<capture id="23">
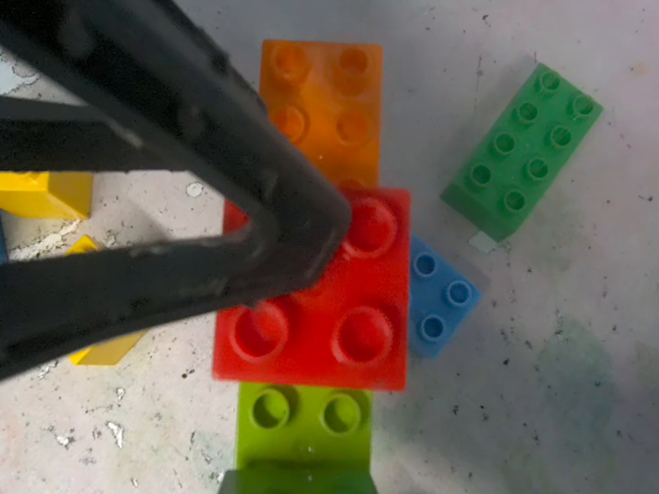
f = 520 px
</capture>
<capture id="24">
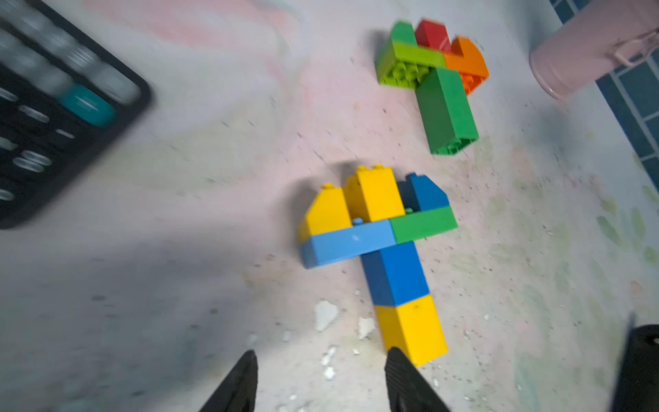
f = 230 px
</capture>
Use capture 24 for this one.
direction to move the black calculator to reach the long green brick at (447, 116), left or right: right
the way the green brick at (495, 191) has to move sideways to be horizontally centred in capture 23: left.
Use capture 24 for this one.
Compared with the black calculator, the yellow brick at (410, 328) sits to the right in the photo.
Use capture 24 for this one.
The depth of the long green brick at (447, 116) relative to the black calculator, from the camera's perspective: farther.
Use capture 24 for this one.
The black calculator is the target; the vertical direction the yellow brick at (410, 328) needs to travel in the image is up.
